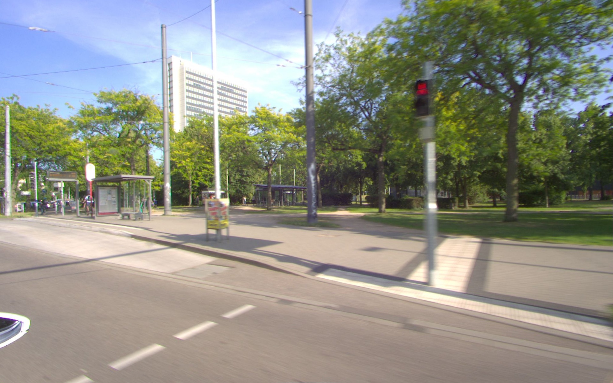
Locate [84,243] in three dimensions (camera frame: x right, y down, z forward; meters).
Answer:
(-7.51, 1.50, 10.58)

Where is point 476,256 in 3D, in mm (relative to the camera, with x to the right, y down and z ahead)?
(3776, 1272, 6988)

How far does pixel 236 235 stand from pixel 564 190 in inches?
1443

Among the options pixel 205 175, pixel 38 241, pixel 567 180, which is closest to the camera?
pixel 38 241

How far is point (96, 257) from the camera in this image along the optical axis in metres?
8.26

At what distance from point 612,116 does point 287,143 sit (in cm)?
2468

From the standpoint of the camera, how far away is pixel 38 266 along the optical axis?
733 cm

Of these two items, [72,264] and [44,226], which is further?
[44,226]

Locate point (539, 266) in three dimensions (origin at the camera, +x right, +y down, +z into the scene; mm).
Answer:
(4467, 1284, 6030)

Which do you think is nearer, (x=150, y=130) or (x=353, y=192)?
(x=150, y=130)

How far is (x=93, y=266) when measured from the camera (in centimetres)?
728

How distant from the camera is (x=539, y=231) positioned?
1064 centimetres

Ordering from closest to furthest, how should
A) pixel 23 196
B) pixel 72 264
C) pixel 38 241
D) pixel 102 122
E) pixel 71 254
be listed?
pixel 72 264
pixel 71 254
pixel 38 241
pixel 102 122
pixel 23 196

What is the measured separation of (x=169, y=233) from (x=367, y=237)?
7268 mm

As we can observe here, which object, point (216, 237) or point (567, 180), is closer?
point (216, 237)

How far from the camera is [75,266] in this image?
23.5ft

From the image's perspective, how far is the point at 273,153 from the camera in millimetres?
29848

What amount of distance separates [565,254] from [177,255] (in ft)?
30.0

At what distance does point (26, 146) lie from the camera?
36140mm

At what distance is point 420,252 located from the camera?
25.3 feet

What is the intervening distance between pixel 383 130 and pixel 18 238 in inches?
706

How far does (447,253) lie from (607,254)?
3159mm

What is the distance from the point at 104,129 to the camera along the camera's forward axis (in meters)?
27.0
